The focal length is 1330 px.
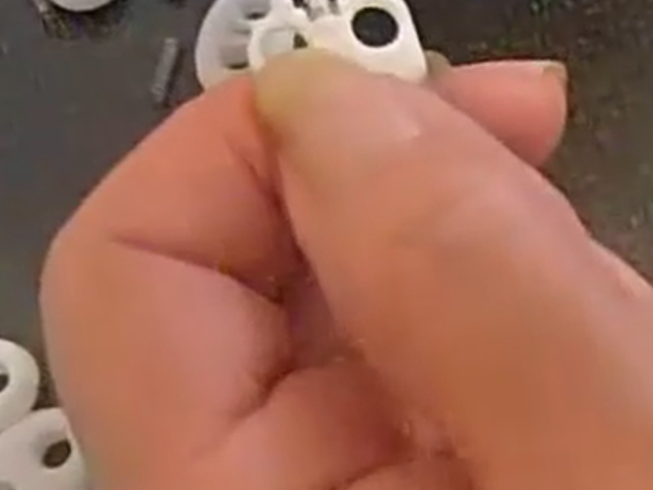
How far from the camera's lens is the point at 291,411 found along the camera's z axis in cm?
12.2

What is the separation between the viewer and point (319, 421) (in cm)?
12.2

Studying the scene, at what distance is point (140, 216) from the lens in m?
0.13

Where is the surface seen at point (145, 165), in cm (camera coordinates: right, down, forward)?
(-1.8, -0.8, 13.5)

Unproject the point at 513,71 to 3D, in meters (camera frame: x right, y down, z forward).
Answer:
(0.022, -0.020, 0.155)

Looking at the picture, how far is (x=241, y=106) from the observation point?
13.8cm

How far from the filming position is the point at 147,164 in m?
0.14

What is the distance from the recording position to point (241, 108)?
13.8 centimetres

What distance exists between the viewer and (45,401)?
19.7 cm

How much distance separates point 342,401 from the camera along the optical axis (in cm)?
12.3

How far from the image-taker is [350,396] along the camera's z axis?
0.12 metres
